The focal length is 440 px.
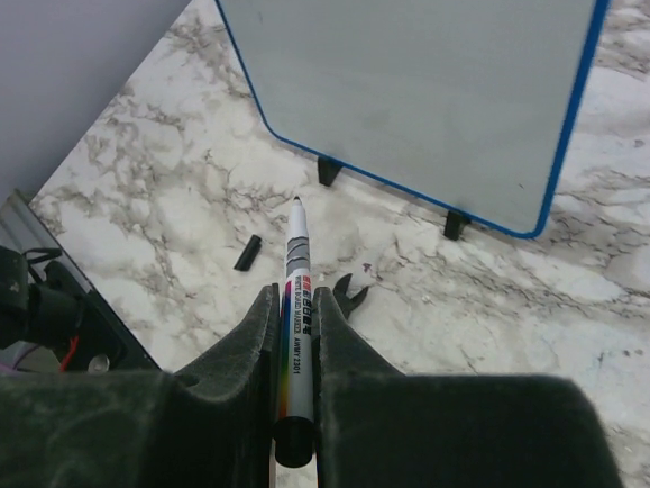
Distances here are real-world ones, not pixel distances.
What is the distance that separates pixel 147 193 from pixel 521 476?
1.931 ft

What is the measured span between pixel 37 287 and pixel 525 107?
0.50 meters

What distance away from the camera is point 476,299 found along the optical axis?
0.36 metres

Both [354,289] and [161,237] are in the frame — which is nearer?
[354,289]

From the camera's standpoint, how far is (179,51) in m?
0.65

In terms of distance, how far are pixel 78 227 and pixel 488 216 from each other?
0.53 meters

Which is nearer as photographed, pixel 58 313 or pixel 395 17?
pixel 395 17

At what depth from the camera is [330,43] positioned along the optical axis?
325 millimetres

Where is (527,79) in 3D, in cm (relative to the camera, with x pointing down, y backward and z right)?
(-9.2, -24.4, 11.3)

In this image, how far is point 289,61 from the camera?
14.67 inches

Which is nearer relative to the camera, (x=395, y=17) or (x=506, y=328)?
(x=395, y=17)

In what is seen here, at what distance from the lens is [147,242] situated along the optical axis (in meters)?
0.53

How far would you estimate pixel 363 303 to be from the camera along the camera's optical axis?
15.66 inches

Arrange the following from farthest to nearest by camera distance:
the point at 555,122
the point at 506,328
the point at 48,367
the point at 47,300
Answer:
the point at 48,367
the point at 47,300
the point at 506,328
the point at 555,122

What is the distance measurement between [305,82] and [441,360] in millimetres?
259

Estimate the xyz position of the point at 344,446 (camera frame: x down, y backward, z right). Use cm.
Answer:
(1.5, -3.3, 0.1)

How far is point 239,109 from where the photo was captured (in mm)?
550

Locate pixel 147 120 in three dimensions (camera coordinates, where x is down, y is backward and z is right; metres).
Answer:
(-0.174, -0.616, -0.251)

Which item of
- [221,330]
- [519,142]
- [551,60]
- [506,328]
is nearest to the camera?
[551,60]

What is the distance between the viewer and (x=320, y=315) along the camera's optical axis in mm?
118

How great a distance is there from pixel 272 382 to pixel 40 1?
0.71 m

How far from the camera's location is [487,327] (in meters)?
0.35

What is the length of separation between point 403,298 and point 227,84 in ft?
1.24
